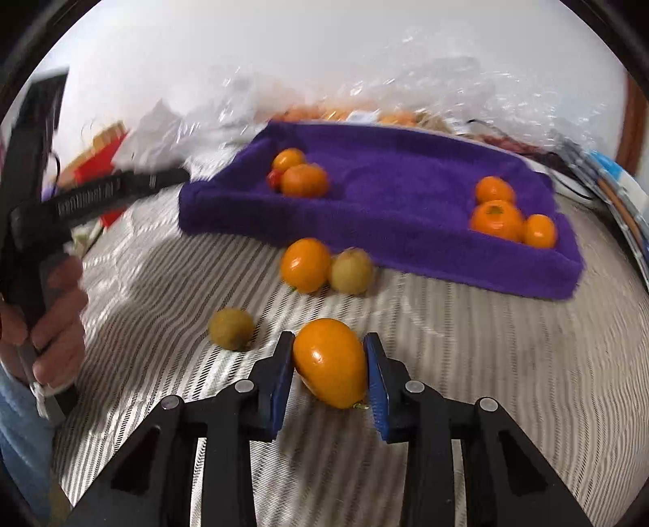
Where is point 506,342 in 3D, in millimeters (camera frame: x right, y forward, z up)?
(108, 121, -41)

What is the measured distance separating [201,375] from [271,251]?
10.4cm

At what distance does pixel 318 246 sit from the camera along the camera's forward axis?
0.15m

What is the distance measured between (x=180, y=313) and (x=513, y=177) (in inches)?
14.16

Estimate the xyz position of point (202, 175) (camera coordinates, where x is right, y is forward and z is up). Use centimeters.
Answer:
(-18.8, 31.3, 14.7)

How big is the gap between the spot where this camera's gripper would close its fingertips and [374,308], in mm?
36

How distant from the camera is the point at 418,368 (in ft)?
0.39

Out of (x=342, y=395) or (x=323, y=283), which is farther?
(x=323, y=283)

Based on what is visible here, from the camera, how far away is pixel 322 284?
0.15 metres

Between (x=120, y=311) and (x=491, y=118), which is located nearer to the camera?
(x=120, y=311)

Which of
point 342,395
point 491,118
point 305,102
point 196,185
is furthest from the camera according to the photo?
point 305,102

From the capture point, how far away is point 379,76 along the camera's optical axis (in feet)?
1.13

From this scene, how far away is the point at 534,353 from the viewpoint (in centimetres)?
11.2

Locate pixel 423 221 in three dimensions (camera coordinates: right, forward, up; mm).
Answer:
(57, 141, 33)

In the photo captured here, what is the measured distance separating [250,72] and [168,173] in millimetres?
298

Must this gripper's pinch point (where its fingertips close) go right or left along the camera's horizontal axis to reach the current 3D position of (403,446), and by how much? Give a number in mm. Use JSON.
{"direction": "right", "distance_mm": 34}

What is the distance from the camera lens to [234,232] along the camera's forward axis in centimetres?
20.3

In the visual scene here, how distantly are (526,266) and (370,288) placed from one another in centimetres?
10.8

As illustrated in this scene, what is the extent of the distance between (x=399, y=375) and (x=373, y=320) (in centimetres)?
6.1

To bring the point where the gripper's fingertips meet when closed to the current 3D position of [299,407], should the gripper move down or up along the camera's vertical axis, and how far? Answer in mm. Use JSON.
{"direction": "down", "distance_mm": 29}

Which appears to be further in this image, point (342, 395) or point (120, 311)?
point (120, 311)

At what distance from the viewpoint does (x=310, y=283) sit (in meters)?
0.15

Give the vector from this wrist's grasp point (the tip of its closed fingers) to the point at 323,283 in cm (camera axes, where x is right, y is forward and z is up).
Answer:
(-0.5, 2.1, 3.2)

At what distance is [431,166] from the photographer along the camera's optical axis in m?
0.26

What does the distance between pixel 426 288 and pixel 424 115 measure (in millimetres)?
335

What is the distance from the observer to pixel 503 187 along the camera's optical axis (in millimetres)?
175

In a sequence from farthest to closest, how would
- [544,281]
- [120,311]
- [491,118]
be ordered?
1. [491,118]
2. [120,311]
3. [544,281]
